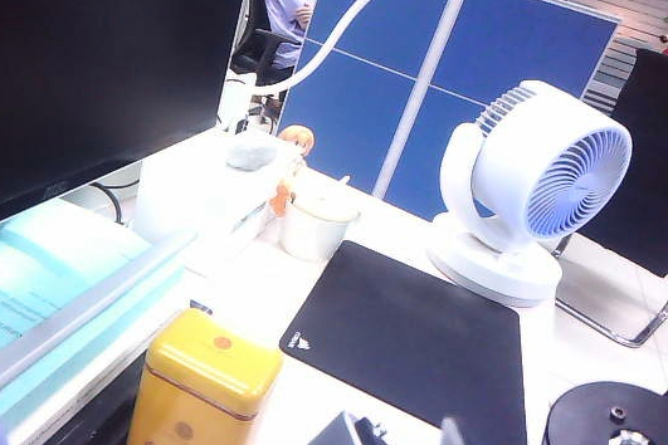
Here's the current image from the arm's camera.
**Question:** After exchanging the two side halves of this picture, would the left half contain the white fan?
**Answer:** yes

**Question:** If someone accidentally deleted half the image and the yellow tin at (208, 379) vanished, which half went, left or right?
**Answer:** left

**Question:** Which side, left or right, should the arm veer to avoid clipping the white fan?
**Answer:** left

